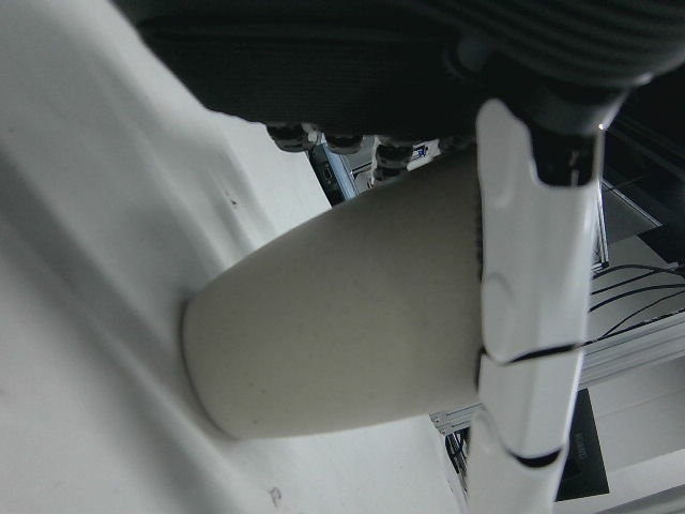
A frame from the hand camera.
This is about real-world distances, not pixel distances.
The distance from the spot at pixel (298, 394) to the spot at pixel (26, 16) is 13.0 cm.
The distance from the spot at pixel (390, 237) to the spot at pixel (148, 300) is 7.7 cm.
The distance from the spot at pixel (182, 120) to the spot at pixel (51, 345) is 14.7 cm.
